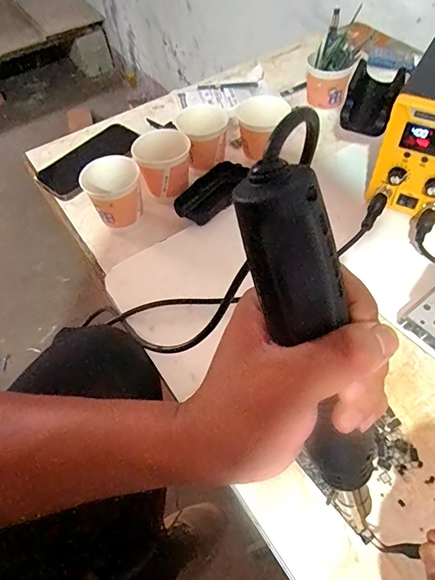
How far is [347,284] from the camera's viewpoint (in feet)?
0.654

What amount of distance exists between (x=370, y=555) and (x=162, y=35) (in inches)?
67.65

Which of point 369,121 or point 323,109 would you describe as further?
point 323,109

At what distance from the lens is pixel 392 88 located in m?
0.452

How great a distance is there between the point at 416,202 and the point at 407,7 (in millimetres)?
510

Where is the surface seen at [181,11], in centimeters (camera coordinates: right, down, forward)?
(-12.0, -92.4, 139.3)

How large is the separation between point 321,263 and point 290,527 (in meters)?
0.246

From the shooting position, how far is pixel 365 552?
0.303 metres

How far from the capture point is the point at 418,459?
33.7 cm

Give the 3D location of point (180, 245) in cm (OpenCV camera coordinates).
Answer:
(-4.4, -5.2, 49.4)

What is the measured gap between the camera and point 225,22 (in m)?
1.270

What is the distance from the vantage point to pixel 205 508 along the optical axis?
0.790 meters

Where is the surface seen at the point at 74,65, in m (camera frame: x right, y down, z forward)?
(-0.740, -1.166, 2.177)

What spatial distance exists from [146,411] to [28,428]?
85mm

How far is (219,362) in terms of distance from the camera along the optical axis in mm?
215

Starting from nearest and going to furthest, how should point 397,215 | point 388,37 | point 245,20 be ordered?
point 397,215 < point 388,37 < point 245,20

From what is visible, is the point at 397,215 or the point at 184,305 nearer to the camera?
the point at 184,305

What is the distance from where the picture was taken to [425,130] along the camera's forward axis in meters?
0.422

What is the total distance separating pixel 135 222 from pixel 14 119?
5.907 feet

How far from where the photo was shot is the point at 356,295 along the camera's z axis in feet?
0.652

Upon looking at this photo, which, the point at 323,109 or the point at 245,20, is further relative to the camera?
the point at 245,20

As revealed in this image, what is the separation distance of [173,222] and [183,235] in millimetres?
32

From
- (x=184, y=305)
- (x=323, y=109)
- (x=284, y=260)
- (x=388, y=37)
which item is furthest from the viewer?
(x=388, y=37)
